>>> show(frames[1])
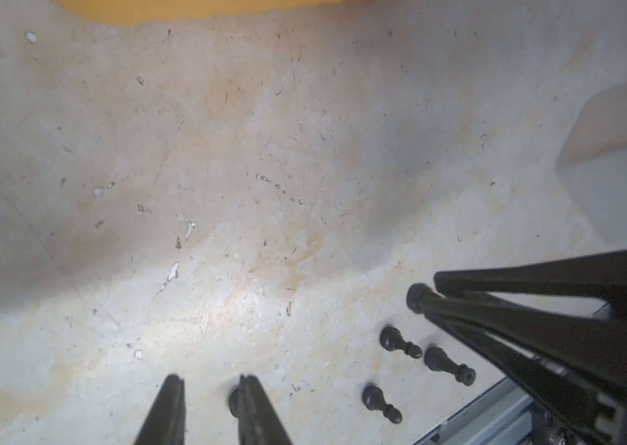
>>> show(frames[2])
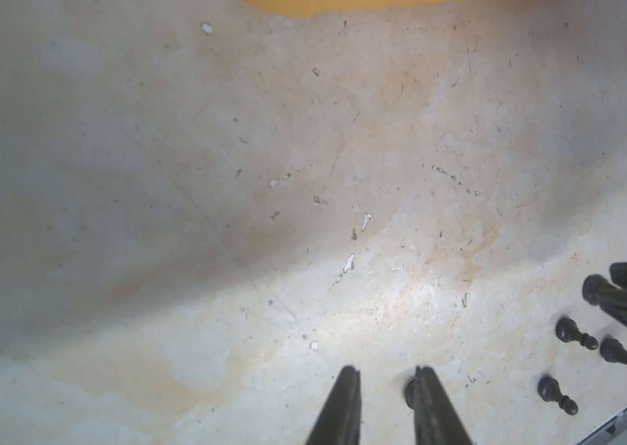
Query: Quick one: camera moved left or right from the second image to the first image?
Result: right
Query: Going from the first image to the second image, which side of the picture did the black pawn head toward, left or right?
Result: right
